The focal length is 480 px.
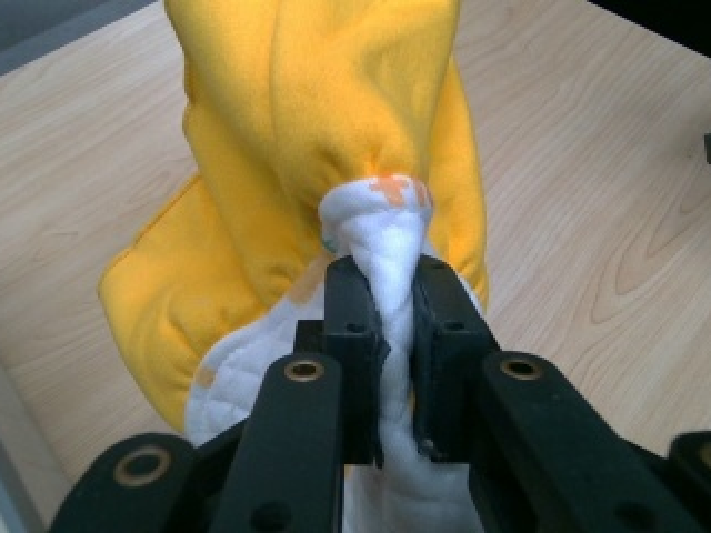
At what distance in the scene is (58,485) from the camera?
218 millimetres

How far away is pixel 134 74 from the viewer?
39.0cm

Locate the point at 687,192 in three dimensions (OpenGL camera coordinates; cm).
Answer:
(23.2, 5.2, -34.5)

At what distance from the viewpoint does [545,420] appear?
62mm

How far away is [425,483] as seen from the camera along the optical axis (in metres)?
0.082

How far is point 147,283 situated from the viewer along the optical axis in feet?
0.584

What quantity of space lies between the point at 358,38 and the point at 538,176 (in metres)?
0.283

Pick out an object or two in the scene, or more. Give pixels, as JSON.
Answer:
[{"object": "yellow-and-white cloth", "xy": [332, 167]}]

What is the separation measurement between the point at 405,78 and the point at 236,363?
0.085 m

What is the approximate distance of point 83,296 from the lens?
287mm

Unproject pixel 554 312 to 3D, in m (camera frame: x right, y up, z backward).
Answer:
(0.119, -0.027, -0.295)

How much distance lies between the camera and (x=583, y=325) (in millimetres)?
291

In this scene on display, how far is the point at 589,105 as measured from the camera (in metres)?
0.387

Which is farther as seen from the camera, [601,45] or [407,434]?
[601,45]

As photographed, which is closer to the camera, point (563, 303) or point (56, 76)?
point (563, 303)

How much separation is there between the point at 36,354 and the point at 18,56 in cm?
137.1

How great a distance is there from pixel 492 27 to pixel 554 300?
271mm

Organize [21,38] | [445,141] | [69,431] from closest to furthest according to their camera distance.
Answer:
[445,141], [69,431], [21,38]
